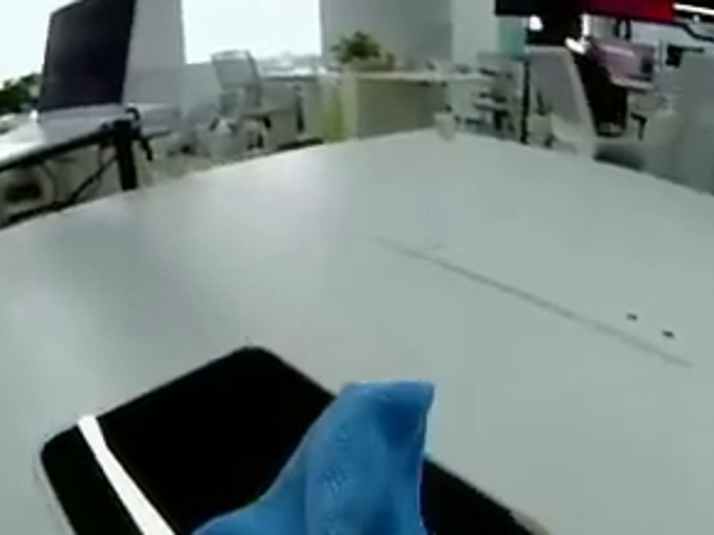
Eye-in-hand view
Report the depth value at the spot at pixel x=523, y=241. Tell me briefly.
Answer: The spot at pixel x=523, y=241 has a depth from the camera of 0.517 m.
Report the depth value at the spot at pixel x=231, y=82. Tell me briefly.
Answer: The spot at pixel x=231, y=82 has a depth from the camera of 3.941 m.
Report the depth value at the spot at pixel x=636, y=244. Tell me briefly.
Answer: The spot at pixel x=636, y=244 has a depth from the camera of 0.521 m.
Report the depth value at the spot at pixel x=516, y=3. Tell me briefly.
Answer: The spot at pixel x=516, y=3 has a depth from the camera of 3.421 m.
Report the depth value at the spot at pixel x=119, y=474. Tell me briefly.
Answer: The spot at pixel x=119, y=474 has a depth from the camera of 0.223 m.
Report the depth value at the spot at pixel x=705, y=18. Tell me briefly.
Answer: The spot at pixel x=705, y=18 has a depth from the camera of 5.075 m.
